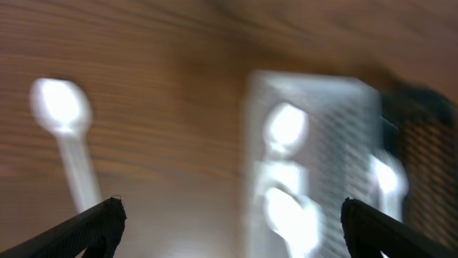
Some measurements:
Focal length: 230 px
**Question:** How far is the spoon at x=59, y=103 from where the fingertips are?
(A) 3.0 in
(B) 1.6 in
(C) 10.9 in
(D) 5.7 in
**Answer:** C

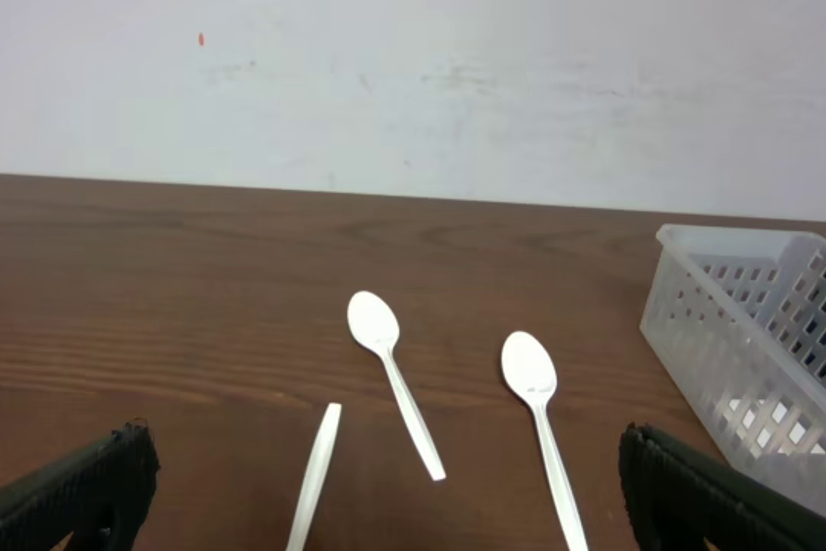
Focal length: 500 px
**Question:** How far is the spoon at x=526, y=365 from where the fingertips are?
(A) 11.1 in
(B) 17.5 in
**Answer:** A

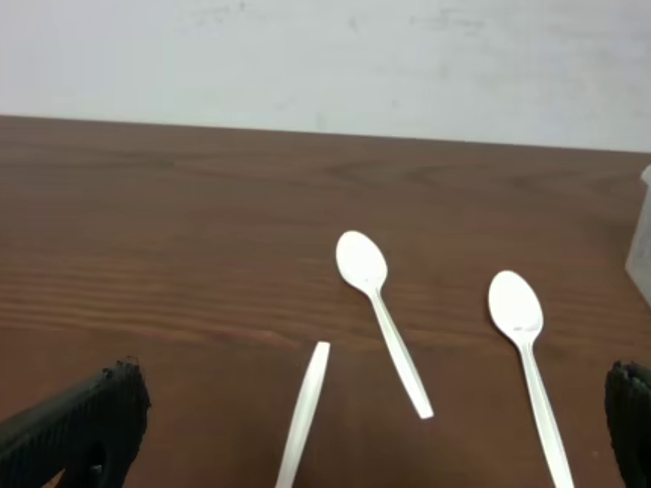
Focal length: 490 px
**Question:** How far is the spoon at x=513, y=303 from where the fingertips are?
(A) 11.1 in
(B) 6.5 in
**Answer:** A

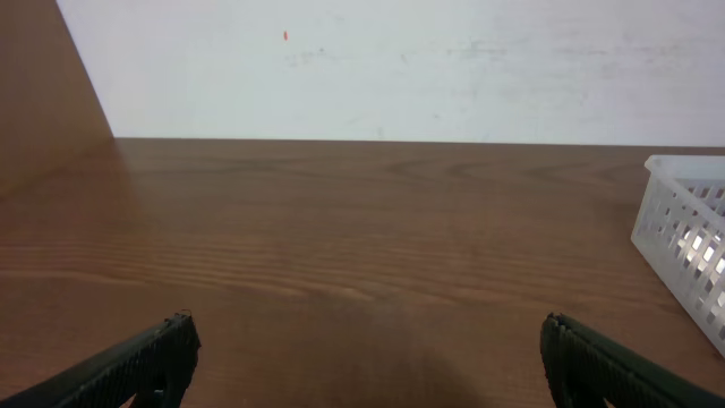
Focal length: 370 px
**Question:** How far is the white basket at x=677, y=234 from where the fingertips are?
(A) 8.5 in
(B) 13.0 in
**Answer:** B

